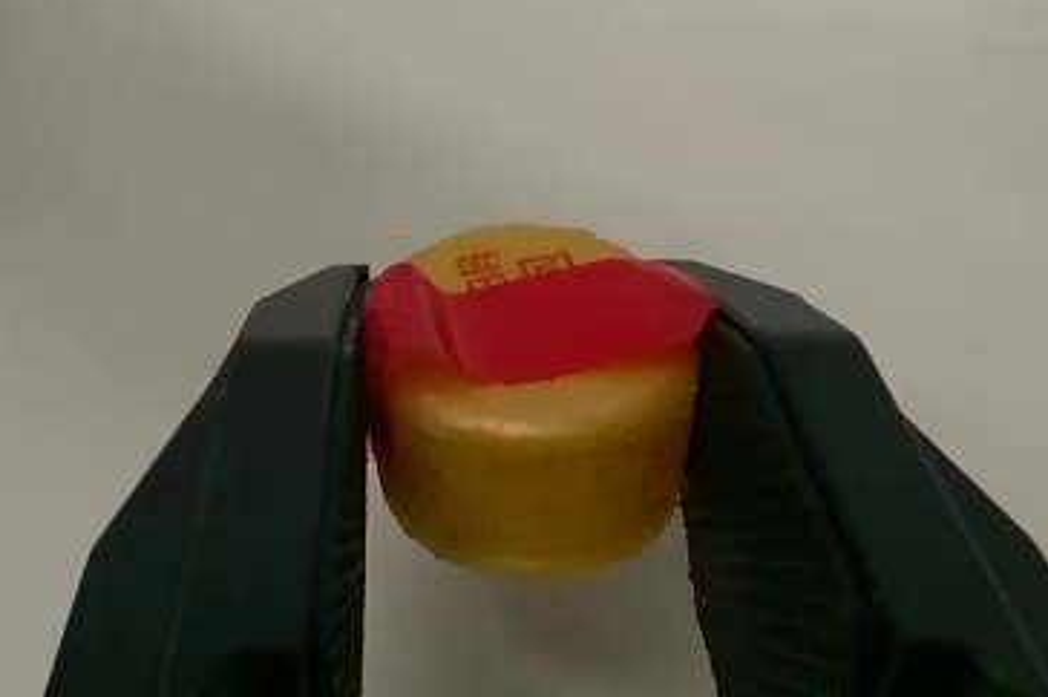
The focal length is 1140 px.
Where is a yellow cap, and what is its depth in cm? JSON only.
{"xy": [528, 398], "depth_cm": 7.8}
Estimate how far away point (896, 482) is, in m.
0.065
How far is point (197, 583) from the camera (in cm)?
6.3
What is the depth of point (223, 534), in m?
0.065
